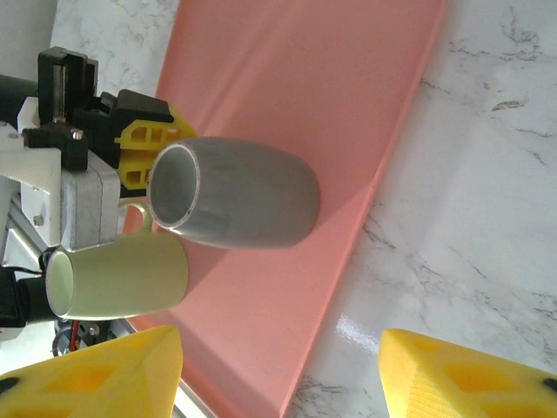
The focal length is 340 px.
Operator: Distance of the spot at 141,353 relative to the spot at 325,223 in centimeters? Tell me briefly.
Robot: About 19.5 centimetres, straight-line.
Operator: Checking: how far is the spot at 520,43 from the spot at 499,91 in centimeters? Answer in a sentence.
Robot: It comes to 2.7 centimetres.
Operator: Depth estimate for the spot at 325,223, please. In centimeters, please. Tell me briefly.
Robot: 25.6 centimetres.
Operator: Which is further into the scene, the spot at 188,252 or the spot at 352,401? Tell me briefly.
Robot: Looks like the spot at 188,252.
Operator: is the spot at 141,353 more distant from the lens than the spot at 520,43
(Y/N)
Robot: N
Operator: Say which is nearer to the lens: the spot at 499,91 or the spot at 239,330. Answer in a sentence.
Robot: The spot at 499,91 is closer to the camera.
